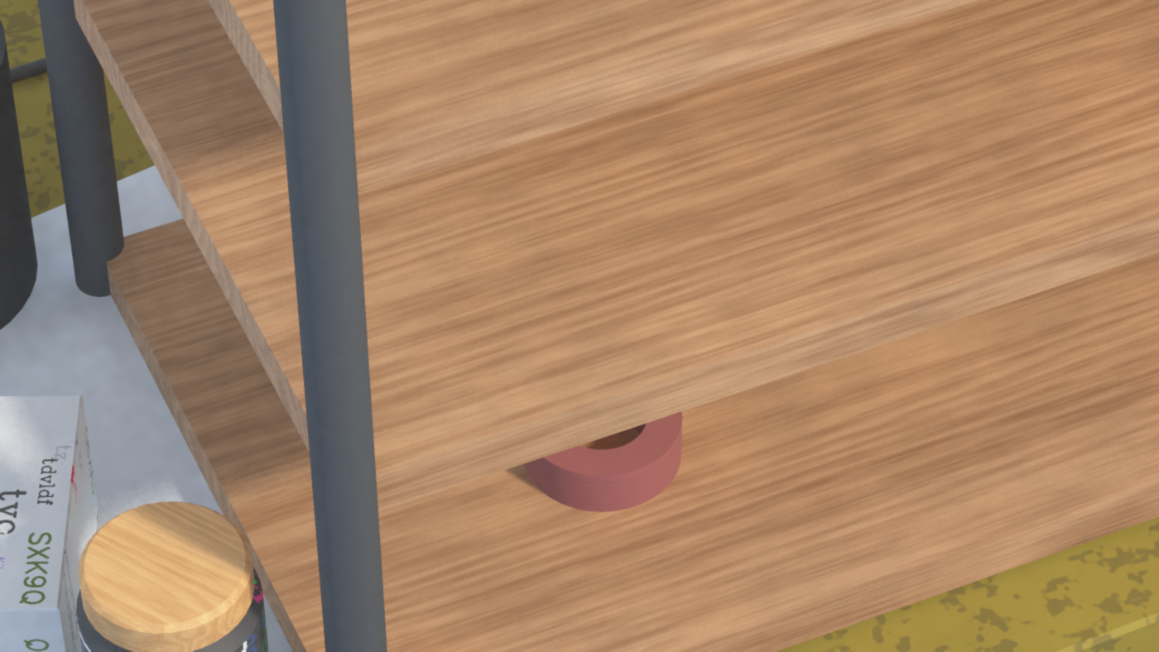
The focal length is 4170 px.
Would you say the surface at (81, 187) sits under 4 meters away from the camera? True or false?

true

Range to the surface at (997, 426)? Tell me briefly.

Close to 1.49 meters.

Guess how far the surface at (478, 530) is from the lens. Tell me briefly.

1.46 meters, roughly.

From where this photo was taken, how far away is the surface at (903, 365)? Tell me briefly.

1.51 meters.

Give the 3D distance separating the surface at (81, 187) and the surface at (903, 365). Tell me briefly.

roughly 0.31 meters

